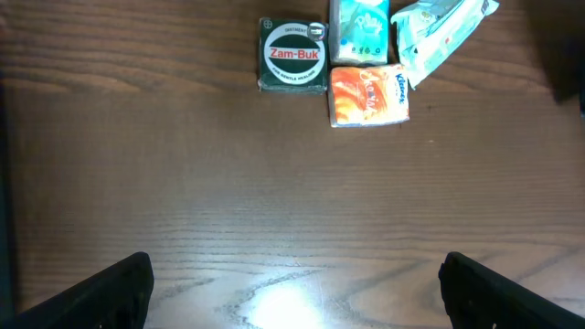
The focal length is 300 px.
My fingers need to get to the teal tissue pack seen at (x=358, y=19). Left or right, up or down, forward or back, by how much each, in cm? right 5.8 cm; up 7.3 cm; forward 22.8 cm
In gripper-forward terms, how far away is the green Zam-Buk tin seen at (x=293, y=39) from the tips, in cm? around 22.1 cm
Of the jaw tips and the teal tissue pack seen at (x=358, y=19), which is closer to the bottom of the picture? the jaw tips
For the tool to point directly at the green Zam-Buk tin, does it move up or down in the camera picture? up
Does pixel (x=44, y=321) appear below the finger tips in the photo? yes
